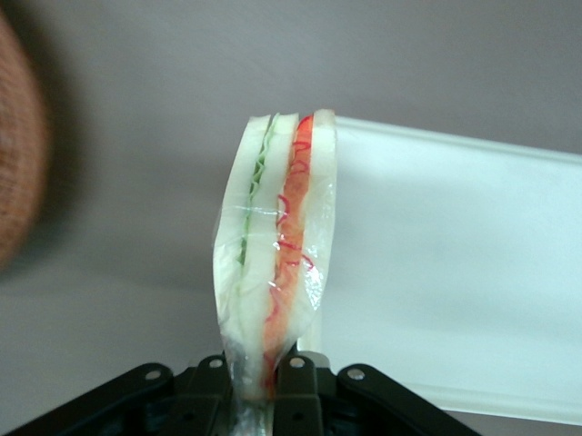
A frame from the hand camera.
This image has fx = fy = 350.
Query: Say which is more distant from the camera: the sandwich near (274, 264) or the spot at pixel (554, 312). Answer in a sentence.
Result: Of the sandwich near (274, 264) and the spot at pixel (554, 312), the camera is farther from the spot at pixel (554, 312).
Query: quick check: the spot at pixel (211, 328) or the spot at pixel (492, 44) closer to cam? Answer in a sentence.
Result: Out of the spot at pixel (211, 328) and the spot at pixel (492, 44), closest to the camera is the spot at pixel (492, 44).
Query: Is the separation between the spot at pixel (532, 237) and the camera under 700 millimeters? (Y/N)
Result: Y
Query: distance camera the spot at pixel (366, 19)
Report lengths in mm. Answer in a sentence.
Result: Relative to the camera, the spot at pixel (366, 19) sits at a depth of 260 millimeters.
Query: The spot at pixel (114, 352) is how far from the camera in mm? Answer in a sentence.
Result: The range from the camera to the spot at pixel (114, 352) is 348 millimeters.
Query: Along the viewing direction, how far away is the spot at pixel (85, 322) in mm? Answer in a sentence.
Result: Along the camera's viewing axis, the spot at pixel (85, 322) is 337 millimeters out.
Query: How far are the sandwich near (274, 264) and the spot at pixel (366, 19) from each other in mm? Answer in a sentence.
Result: The actual distance between the sandwich near (274, 264) and the spot at pixel (366, 19) is close to 217 millimeters.
